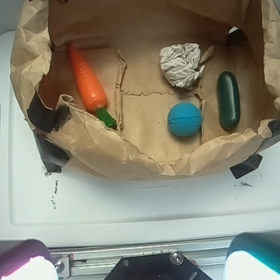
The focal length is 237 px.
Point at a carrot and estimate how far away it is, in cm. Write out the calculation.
Position in the image: (89, 85)
Opposite edges: (78, 92), (100, 84)
Size in pixels = sqrt((100 - 78)^2 + (92 - 84)^2) = 23 px
True size ≈ 2.9 cm
Depth = focal length * true size / size in pixels = 237 * 2.9 / 23 = 29.9 cm
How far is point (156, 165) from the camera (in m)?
0.164
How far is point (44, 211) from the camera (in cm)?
29.0
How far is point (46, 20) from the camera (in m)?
0.196
